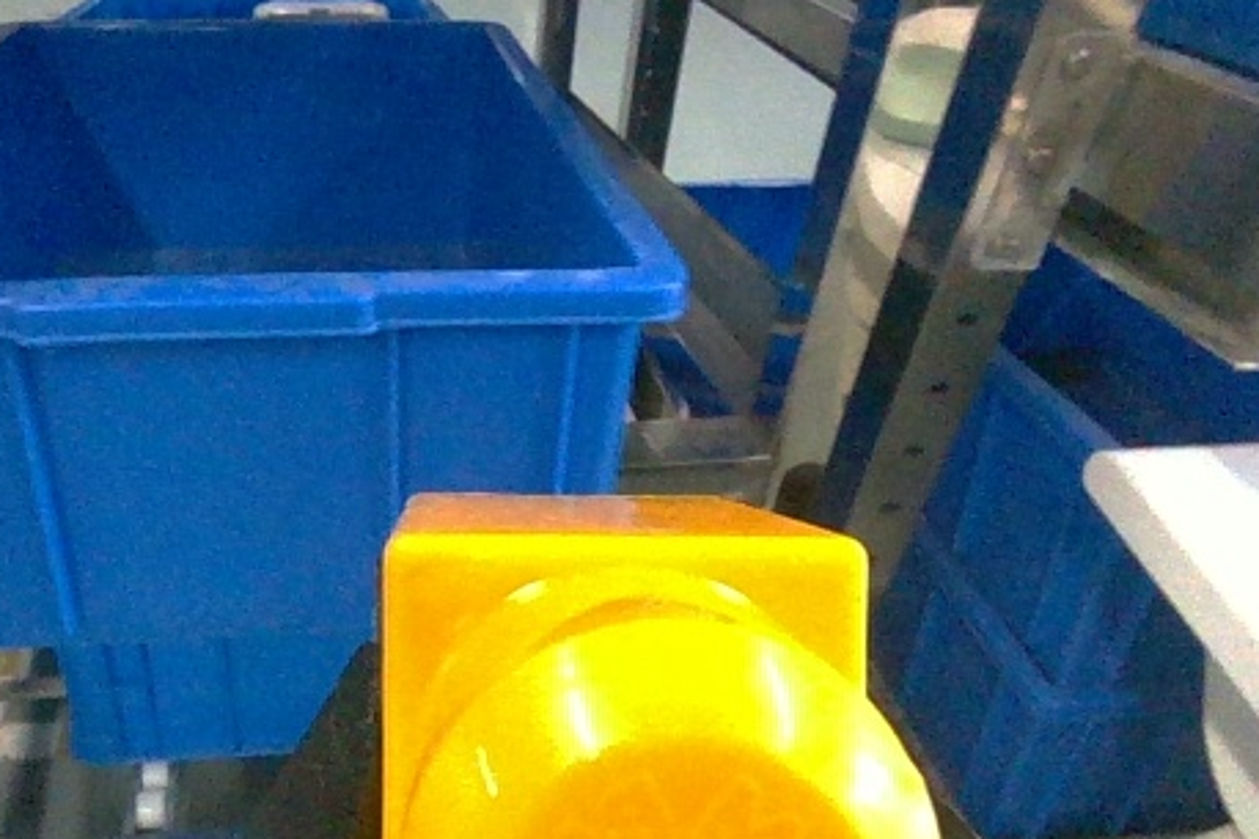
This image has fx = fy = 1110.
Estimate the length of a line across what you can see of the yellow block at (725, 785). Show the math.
True size ≈ 3.3 cm
Endpoints: (386, 785), (922, 785)
Apparent size = 922 − 386 = 536 px
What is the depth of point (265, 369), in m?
0.39
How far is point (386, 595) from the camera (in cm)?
7.3
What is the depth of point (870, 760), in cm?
6.3
